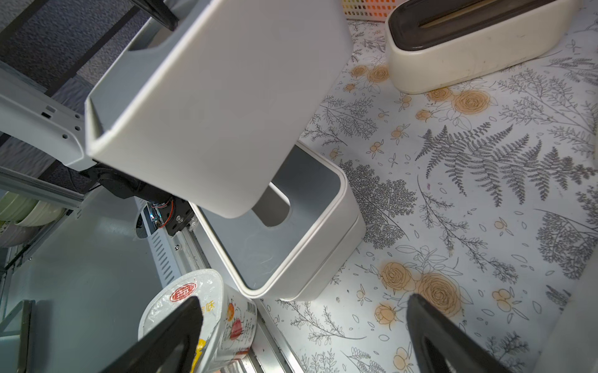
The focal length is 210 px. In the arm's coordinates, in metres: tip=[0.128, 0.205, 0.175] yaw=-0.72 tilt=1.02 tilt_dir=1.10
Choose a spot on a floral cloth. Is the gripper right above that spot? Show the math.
Floral cloth: at (466, 162)
Going straight down, the gripper lands at: (360, 311)
Offset right in the picture ~ 0.143 m
Offset up in the picture ~ 0.148 m
Picture right, in the arm's axes = (cos(yaw), sin(yaw)) = (cos(-0.72), sin(-0.72)) = (0.752, -0.659)
Picture up, in the arm's axes = (-sin(yaw), cos(yaw)) = (0.659, 0.752)
Move = offset right * picture right + offset up * picture up = 0.143 * (0.752, -0.659) + 0.148 * (0.659, 0.752) = (0.205, 0.017) m
New position = tip + move = (0.128, 0.205) + (0.205, 0.017) = (0.333, 0.222) m
Distance to move = sqrt(0.205**2 + 0.017**2) = 0.206 m
Lined up (within 0.02 m)? 0.206 >= 0.02, so no
